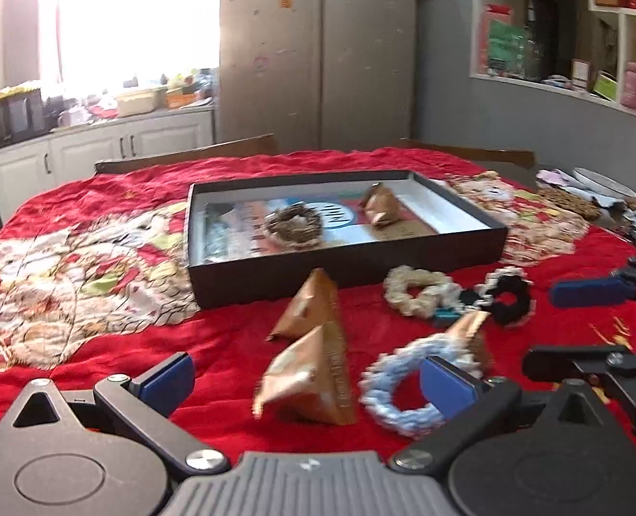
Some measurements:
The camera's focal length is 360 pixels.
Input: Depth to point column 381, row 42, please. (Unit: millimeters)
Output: That's 1396 mm.
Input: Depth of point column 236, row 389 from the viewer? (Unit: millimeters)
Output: Around 205 mm.
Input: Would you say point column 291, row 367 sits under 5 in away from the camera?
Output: No
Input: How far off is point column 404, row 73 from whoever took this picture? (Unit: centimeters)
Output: I'd say 150.1 cm.
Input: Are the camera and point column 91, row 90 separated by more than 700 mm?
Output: Yes
